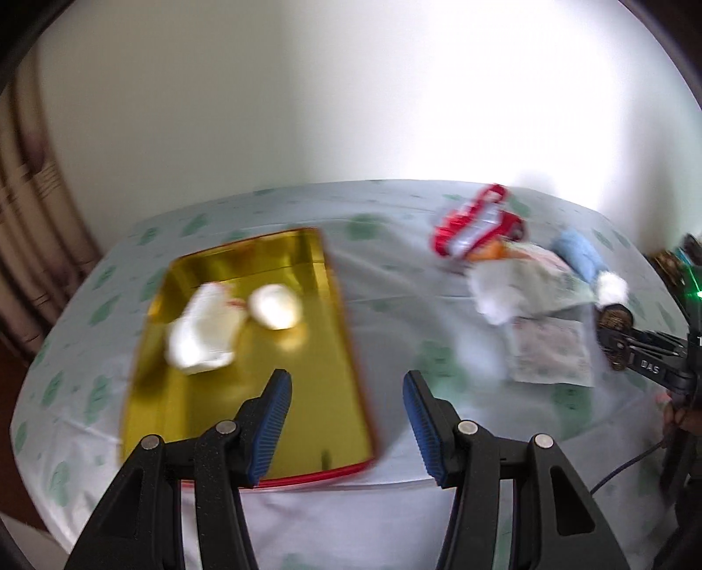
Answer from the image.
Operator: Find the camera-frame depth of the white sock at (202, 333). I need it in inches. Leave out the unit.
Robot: 7.8
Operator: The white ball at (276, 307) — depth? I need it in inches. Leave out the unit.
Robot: 9.1
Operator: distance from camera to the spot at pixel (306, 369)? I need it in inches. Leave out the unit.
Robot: 8.6
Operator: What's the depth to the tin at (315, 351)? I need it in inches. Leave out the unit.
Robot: 9.1
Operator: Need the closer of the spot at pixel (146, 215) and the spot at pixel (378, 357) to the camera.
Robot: spot at pixel (378, 357)
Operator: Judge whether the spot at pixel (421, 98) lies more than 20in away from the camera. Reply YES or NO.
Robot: NO.
